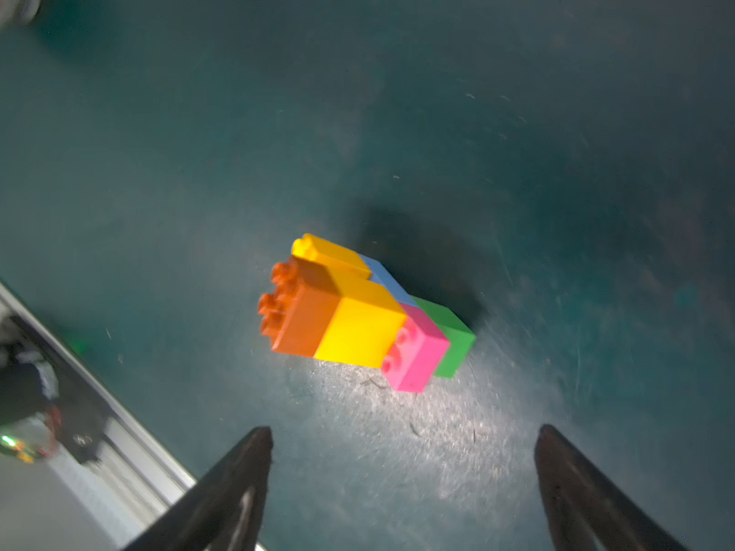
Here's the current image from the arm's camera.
Tell me the sideways offset of the pink brick near (417,353) relative to the end effector. (Unit: centimetres)
Answer: Right by 1.1 cm
How far forward of the tool tip is the pink brick near (417,353), along the tool axis (centimetres)?
Answer: About 5.7 cm
